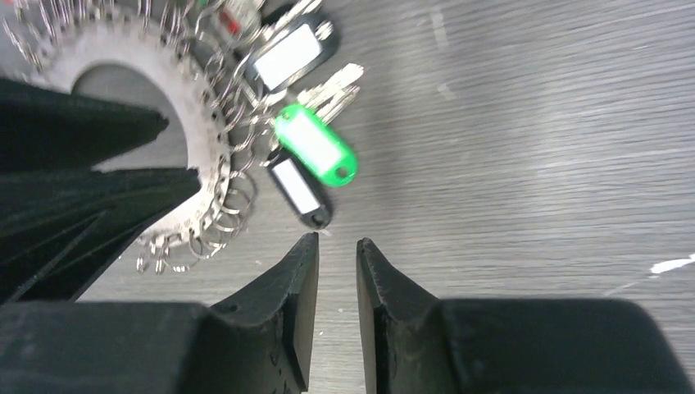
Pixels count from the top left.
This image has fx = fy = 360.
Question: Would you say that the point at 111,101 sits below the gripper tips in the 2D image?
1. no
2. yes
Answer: 1

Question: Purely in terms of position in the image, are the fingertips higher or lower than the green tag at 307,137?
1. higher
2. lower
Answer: 2

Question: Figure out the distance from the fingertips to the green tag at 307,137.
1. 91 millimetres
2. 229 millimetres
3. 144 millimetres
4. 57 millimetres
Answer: 4

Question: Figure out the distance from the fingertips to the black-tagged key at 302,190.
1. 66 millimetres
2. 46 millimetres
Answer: 2

